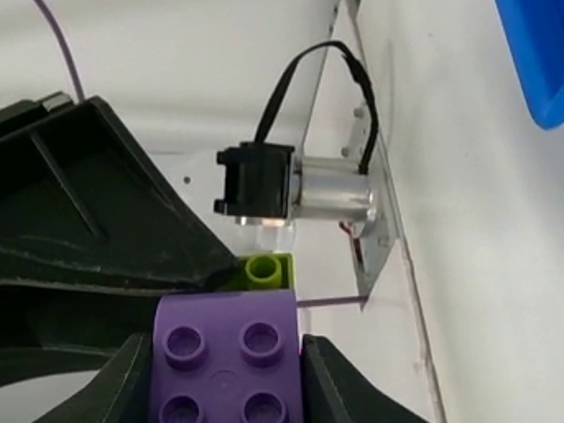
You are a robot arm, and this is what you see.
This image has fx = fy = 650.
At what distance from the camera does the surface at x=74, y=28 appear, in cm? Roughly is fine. 92 cm
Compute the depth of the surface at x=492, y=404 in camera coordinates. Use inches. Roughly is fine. 16 in
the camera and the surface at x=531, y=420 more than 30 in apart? nope
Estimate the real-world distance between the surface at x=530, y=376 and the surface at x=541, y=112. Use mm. 205 mm
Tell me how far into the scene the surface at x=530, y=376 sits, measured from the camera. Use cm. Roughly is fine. 37 cm
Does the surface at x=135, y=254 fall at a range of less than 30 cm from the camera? yep
